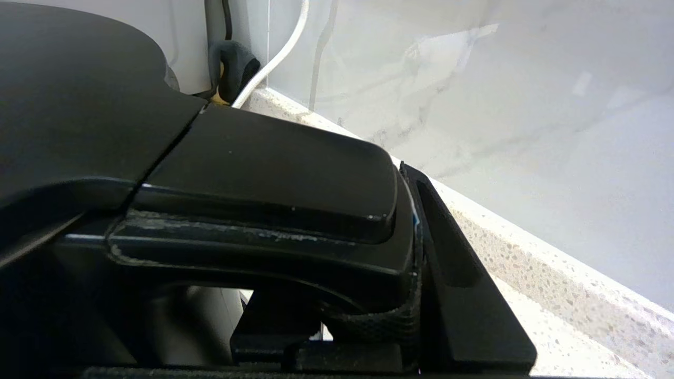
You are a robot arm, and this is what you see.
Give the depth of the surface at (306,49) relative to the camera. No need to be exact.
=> It's 37 centimetres away.
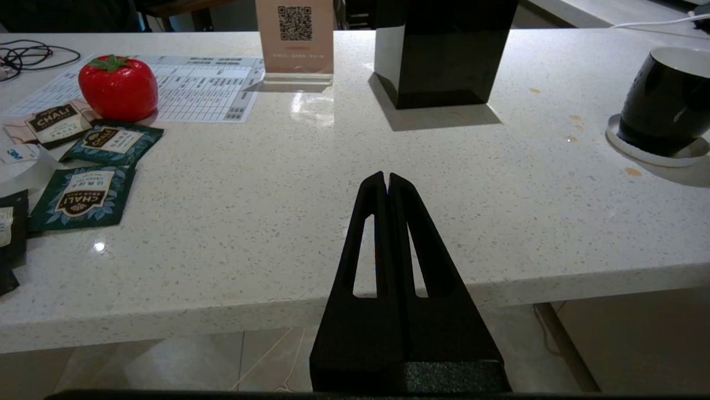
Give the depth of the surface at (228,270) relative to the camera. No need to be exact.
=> It's 28 centimetres away.
